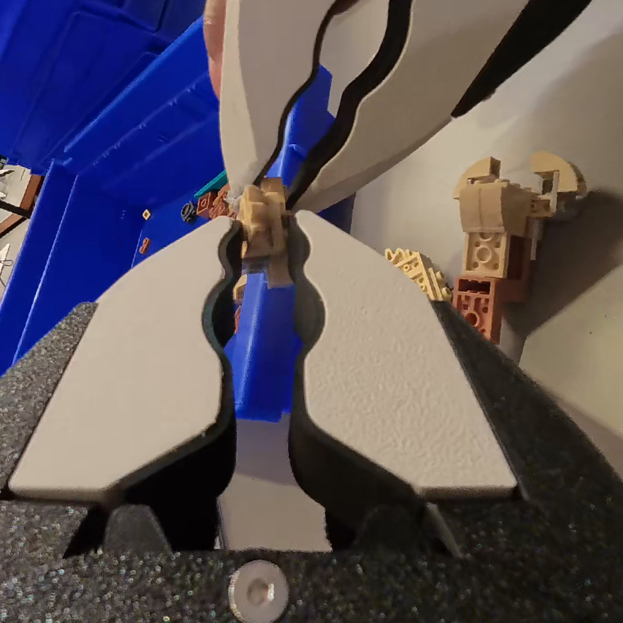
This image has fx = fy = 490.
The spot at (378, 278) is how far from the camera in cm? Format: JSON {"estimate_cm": 10.2}
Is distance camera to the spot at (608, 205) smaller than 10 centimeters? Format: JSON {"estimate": false}
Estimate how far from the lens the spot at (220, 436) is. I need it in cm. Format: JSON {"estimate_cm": 7.3}
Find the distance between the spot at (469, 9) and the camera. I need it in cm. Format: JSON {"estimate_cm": 11.8}
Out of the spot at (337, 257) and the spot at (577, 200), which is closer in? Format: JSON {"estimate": "spot at (337, 257)"}
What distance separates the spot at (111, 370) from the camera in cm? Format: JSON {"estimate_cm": 7.9}
